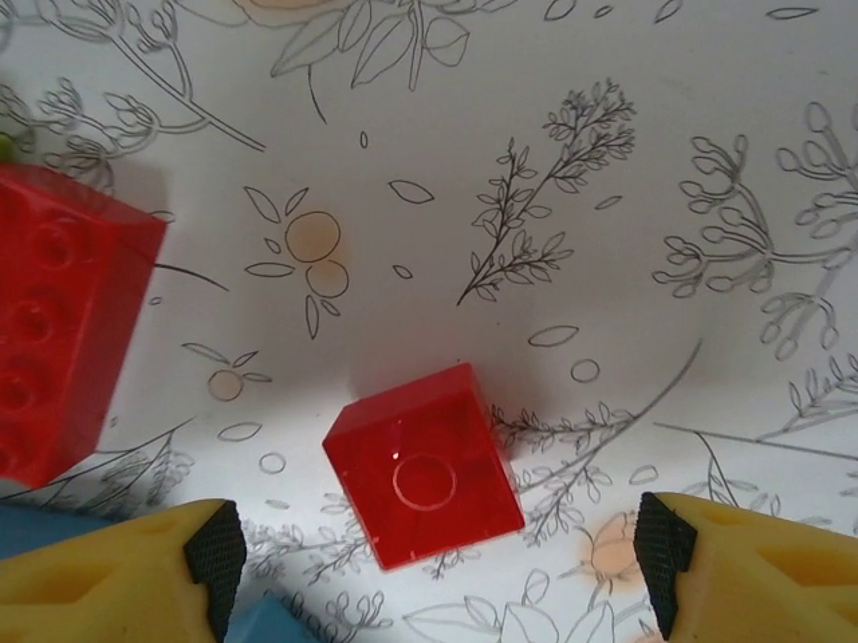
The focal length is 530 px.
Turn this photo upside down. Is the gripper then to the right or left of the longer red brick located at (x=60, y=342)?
left
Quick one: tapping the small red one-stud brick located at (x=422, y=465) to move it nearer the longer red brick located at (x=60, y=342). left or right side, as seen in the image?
right
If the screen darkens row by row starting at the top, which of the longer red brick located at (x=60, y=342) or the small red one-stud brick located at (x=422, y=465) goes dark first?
the longer red brick
